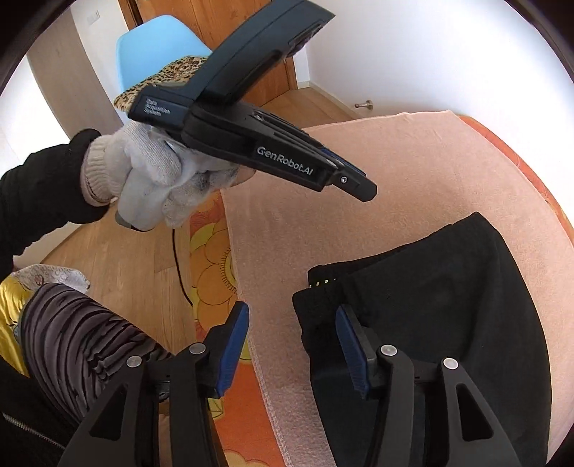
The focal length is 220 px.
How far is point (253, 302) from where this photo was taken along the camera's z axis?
18.7 cm

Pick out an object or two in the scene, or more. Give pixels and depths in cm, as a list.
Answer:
- ribbed waistband (325, 278): 17.5 cm

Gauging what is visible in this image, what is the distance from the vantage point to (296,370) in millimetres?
153

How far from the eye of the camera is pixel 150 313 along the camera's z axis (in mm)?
826

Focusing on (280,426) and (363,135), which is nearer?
(280,426)

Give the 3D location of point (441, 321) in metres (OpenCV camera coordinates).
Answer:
(0.128, 0.061, 0.144)

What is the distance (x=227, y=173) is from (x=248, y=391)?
0.170 meters

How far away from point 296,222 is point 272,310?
0.092 m

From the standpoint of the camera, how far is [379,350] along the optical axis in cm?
7.4

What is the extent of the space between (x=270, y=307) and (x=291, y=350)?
41 millimetres

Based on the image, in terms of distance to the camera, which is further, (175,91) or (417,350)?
(417,350)

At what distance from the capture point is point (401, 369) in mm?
61

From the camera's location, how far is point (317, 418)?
129 millimetres

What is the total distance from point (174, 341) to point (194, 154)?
869 millimetres

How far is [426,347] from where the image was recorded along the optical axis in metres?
0.139

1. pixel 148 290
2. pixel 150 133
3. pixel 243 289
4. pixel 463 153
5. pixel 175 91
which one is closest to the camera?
pixel 175 91

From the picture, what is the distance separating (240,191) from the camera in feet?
0.851

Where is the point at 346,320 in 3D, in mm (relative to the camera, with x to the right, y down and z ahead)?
(28, 35, 101)
